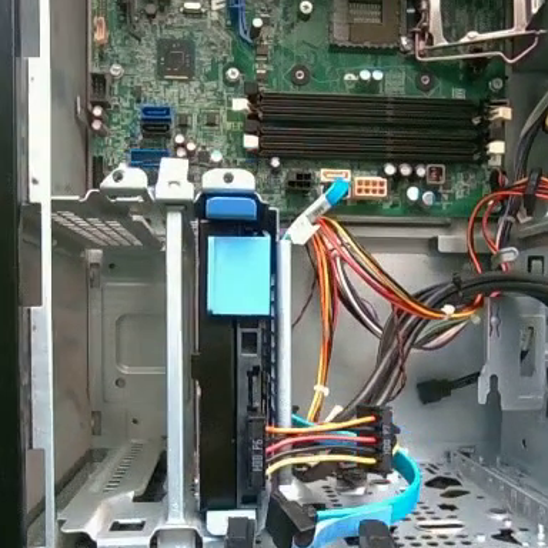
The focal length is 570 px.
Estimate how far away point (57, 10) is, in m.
0.270
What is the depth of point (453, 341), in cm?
35.4
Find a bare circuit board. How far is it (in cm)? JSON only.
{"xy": [209, 63], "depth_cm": 32.4}
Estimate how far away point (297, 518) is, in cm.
15.0
